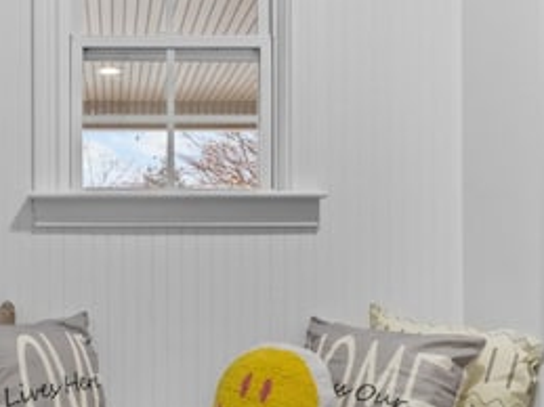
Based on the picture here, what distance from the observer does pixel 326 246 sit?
2.18m

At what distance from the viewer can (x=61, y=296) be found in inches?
82.1

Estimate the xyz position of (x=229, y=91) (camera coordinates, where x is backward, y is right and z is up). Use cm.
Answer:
(-227, -12, 31)

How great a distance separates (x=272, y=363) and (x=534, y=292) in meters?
0.60

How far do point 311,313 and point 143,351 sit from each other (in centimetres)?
45

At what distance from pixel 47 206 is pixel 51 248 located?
4.4 inches

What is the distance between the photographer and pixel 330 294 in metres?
2.17

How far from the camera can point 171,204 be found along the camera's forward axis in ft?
6.93

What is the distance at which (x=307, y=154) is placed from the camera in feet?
7.17

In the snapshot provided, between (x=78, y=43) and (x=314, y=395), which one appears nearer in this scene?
(x=314, y=395)

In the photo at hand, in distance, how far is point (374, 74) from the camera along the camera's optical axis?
2.22m

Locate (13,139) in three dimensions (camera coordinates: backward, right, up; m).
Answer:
(-2.09, -0.67, 0.17)

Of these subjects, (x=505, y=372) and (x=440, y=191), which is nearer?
(x=505, y=372)

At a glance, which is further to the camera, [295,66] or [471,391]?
[295,66]

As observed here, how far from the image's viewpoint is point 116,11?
225 centimetres

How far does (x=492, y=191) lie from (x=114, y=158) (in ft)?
3.22

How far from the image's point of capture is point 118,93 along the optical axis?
222 cm

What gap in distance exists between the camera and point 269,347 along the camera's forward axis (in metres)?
1.84

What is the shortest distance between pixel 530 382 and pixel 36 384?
108cm

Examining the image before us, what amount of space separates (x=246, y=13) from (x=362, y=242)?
70 cm

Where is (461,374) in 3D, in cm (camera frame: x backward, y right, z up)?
(-180, 40, -37)
